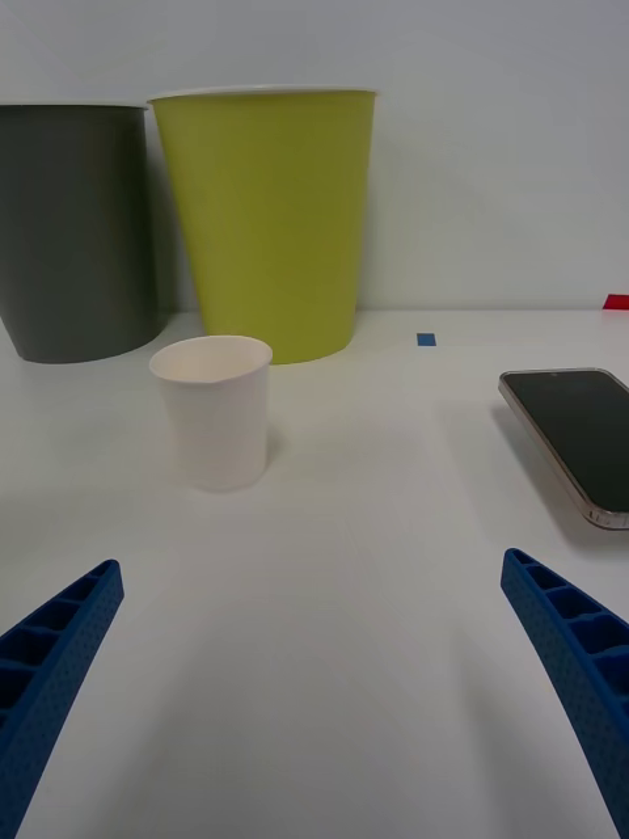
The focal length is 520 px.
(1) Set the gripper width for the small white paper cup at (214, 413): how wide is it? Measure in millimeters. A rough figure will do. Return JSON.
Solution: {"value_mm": 60}
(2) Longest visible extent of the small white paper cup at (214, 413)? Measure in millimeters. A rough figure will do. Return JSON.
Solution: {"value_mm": 99}
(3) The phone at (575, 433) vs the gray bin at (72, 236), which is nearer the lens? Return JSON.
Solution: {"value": "phone"}
